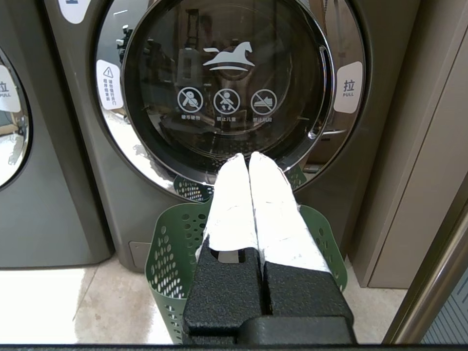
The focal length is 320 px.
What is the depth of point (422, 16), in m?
0.57
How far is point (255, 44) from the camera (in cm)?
56.9
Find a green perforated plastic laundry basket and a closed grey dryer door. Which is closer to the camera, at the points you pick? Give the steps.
Green perforated plastic laundry basket: pixel (166, 253), depth ≈ 73.9 cm
Closed grey dryer door: pixel (225, 92), depth ≈ 61.8 cm
Comparison: 61.8 < 73.9
Closer: closed grey dryer door
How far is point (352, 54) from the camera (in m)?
0.56
